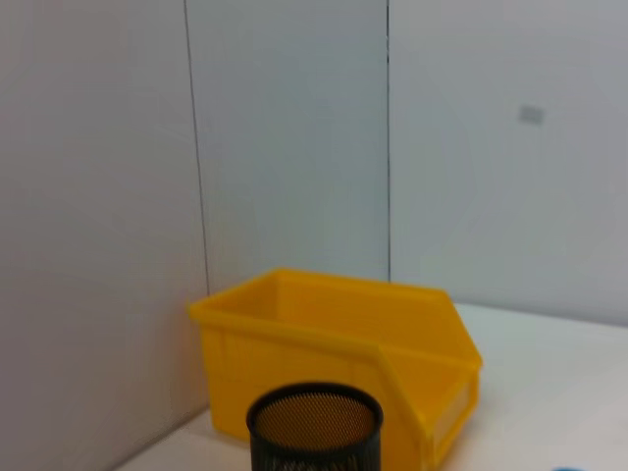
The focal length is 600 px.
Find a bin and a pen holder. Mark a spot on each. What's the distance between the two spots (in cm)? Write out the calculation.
Bin: pixel (334, 344), depth ~ 43.6 cm
Pen holder: pixel (314, 429), depth ~ 39.9 cm
Gap across the image ~ 5.1 cm
Depth gap = 43.6 - 39.9 = 3.7 cm
Straight-line distance = sqrt(gap across the image**2 + depth gap**2) = sqrt(5.1**2 + 3.7**2) = 6.3 cm
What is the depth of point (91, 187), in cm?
46.1
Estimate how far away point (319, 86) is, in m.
0.728
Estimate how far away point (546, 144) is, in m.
0.782
